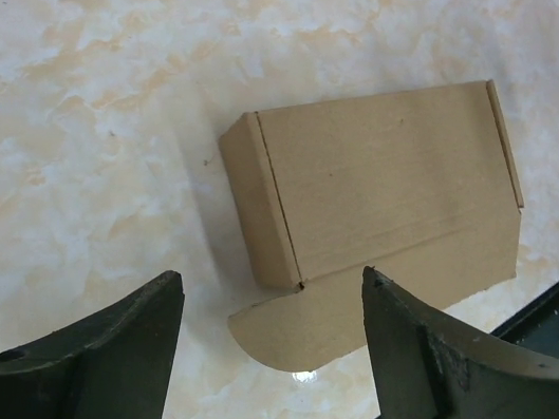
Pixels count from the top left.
<question>Can you tell how far the surface at (15,197) is from the camera? Roughly is fine.</question>
<answer>About 200 mm.</answer>
<question>The box at (379,195) closer than 100 mm to the lens? Write 1 for yes and 0 for no.</question>
<answer>0</answer>
<question>Is the camera more than 160 mm away from the surface at (55,0)? Write 1 for yes and 0 for no.</question>
<answer>1</answer>
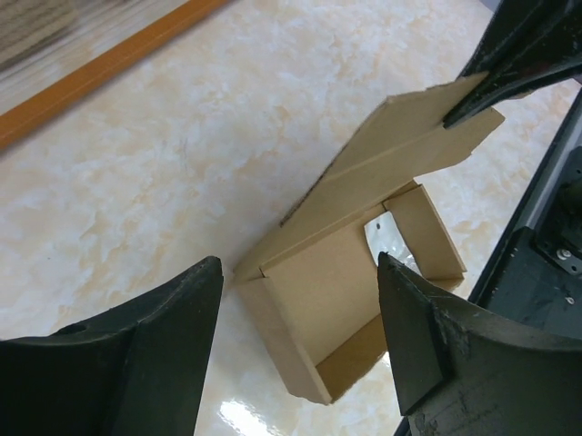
<question>Can you tell how far the box at (336,310) is from the camera? Roughly is fine.</question>
<answer>About 318 mm.</answer>
<question>The surface at (252,237) closer than 600 mm to the lens? Write 1 for yes and 0 for no.</question>
<answer>1</answer>
<question>Is the camera more than 720 mm away from the surface at (565,288)? Write 1 for yes and 0 for no.</question>
<answer>0</answer>
